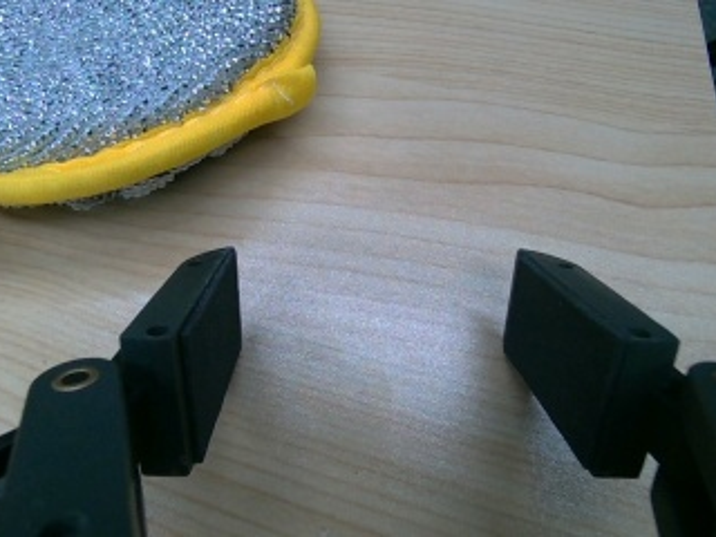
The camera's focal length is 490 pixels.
the scrubber located at column 72, row 90 compared to the point at column 674, row 502, nearer:
the point at column 674, row 502
the point at column 582, row 146 compared to the point at column 148, row 27, nearer:
the point at column 148, row 27
the point at column 504, row 385 compared to the point at column 674, row 99, nearer:
the point at column 504, row 385
the point at column 488, row 106 compared to the point at column 309, row 312, nearer:
the point at column 309, row 312
